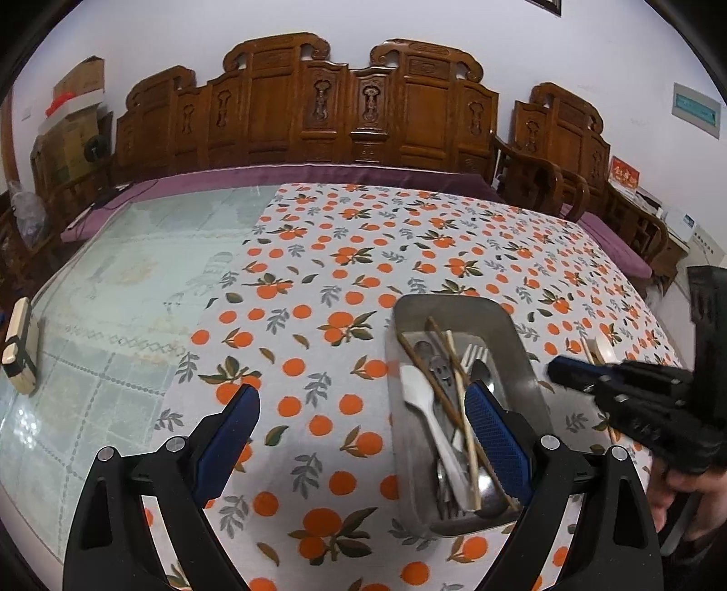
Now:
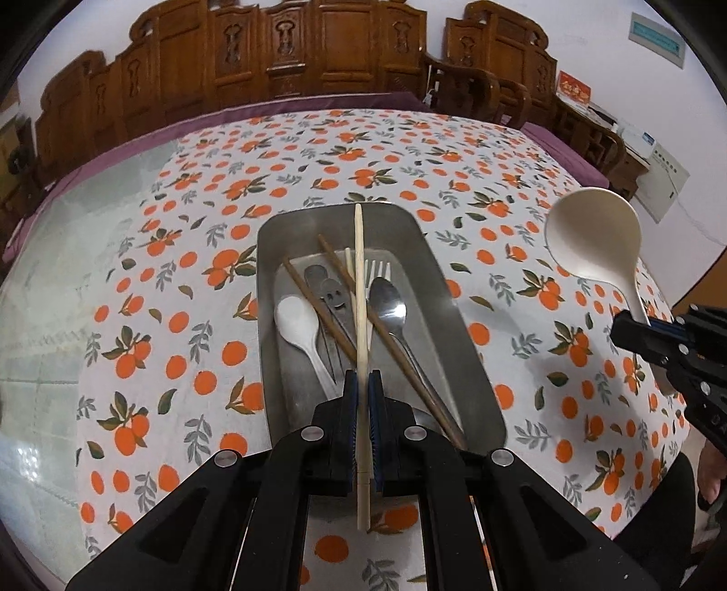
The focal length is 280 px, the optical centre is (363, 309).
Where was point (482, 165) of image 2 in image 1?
[548, 263]
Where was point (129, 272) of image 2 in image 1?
[234, 306]
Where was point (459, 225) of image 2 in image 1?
[532, 320]
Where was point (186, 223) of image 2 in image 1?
[296, 276]
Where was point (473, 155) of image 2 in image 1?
[541, 251]
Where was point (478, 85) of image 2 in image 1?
[542, 175]
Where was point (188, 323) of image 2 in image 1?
[304, 370]
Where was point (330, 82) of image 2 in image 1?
[408, 155]
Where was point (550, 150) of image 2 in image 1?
[602, 242]
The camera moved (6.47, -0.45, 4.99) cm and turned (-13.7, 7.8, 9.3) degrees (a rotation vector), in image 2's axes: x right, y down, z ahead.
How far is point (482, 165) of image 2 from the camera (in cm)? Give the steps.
Same point in image 1: (548, 263)
Lens distortion: too large to triangulate
Depth by eye ≈ 39.3 cm
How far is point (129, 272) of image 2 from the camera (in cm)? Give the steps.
Same point in image 1: (234, 306)
Lens distortion: too large to triangulate
Depth by eye ≈ 23.1 cm
